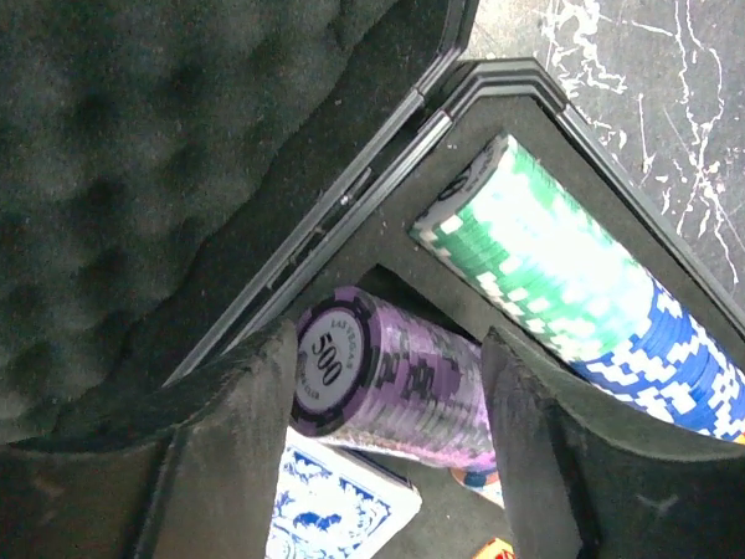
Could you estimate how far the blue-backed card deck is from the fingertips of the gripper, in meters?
roughly 0.063m
